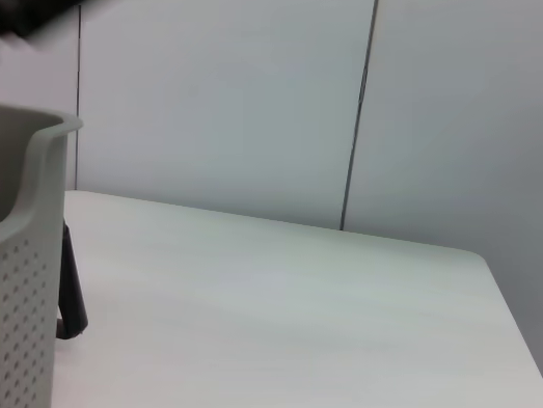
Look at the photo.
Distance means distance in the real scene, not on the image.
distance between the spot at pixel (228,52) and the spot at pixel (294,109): 4.5 inches
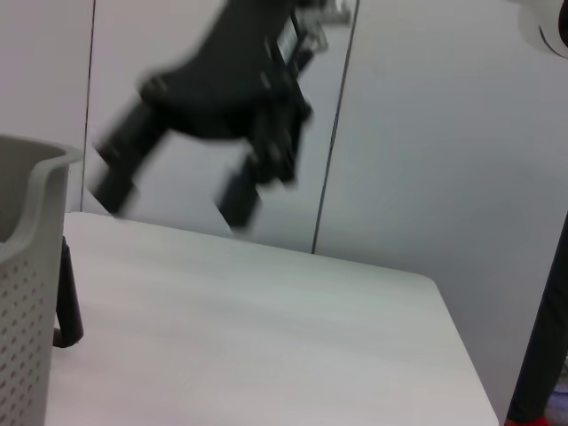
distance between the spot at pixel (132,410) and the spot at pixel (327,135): 21.2 inches
